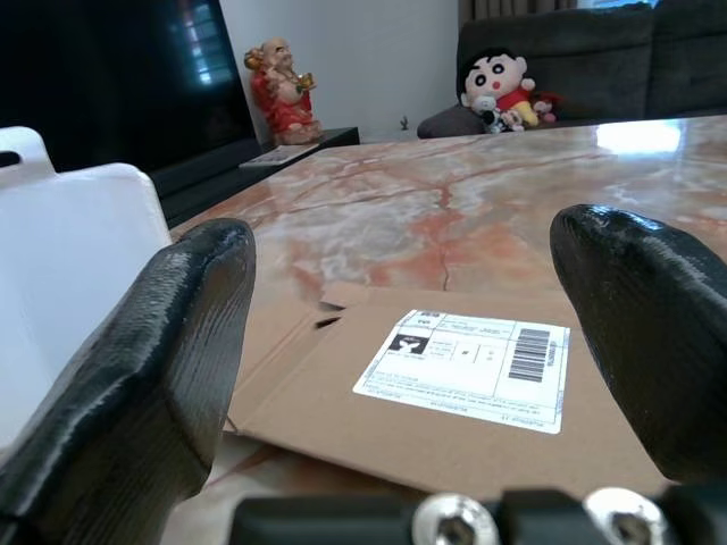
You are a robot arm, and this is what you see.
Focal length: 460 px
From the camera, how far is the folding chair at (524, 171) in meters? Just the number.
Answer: folding chair not found
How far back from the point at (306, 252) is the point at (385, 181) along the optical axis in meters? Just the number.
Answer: 0.183
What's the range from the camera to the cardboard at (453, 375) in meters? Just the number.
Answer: 0.240
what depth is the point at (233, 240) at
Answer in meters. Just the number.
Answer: 0.084
